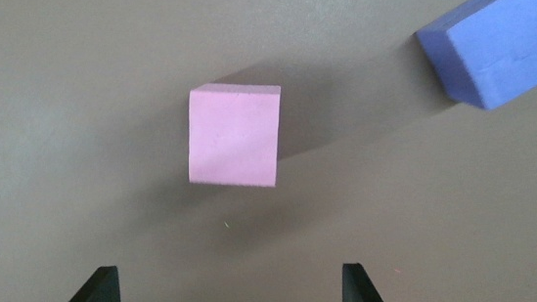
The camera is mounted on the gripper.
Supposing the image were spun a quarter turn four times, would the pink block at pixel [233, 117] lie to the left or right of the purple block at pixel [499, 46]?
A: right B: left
B: left
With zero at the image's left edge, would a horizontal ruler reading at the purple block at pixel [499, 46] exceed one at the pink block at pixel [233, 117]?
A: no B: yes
B: yes
